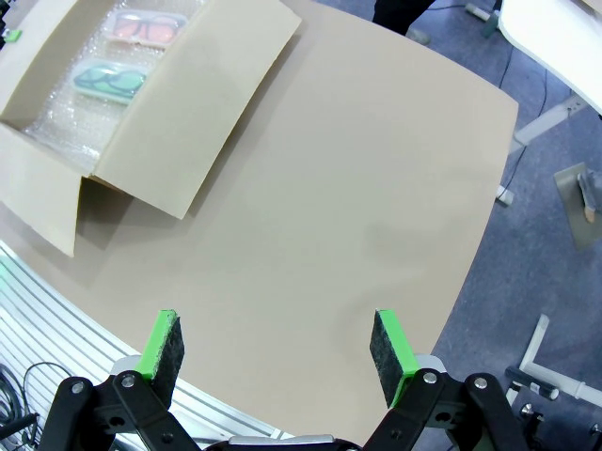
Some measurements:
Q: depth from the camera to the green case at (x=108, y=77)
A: 45.2 cm
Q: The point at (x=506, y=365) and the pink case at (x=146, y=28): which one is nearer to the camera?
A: The pink case at (x=146, y=28)
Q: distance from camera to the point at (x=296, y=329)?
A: 42.0 cm
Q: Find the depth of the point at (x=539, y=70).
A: 137.6 cm
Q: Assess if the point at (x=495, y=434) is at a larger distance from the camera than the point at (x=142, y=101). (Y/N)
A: N
